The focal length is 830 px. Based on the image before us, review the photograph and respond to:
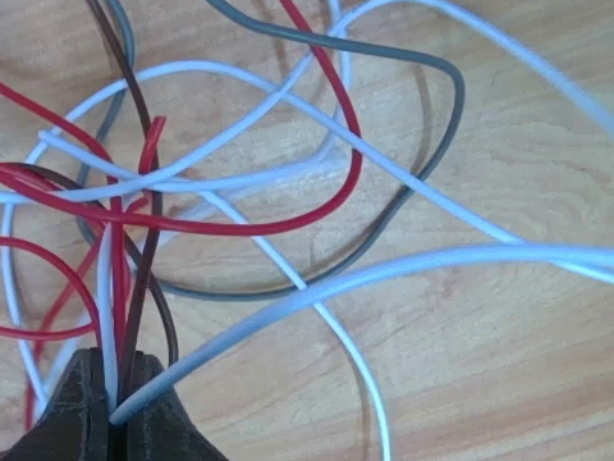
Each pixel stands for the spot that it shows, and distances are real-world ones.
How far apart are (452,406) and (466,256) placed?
1.55 inches

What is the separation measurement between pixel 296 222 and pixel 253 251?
0.01 meters

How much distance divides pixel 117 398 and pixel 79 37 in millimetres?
81

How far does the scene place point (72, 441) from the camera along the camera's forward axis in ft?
0.31

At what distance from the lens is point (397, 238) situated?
0.634 ft

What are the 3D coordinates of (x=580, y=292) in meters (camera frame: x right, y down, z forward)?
(0.061, 0.015, 0.208)

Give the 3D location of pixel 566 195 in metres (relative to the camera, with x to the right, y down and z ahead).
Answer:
(0.055, -0.007, 0.200)

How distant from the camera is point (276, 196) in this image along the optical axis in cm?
18.3

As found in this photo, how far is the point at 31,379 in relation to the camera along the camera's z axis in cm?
18.1

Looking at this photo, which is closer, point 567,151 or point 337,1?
point 337,1

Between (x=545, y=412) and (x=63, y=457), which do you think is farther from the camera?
(x=545, y=412)

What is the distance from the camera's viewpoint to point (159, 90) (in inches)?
6.69

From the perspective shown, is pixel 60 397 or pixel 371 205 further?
pixel 371 205

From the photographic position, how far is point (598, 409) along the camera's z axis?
8.66 inches

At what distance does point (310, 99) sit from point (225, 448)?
8.5 centimetres

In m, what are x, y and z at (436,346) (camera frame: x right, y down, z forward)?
(0.029, 0.027, 0.204)

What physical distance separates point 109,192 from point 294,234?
0.143ft

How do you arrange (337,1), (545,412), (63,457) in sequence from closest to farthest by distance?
(63,457) → (337,1) → (545,412)

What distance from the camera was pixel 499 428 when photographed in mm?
215

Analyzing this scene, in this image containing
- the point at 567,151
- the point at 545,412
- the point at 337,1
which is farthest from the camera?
the point at 545,412

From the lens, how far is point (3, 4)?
157 millimetres

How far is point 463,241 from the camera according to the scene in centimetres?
19.7

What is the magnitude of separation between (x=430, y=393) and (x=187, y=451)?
119mm
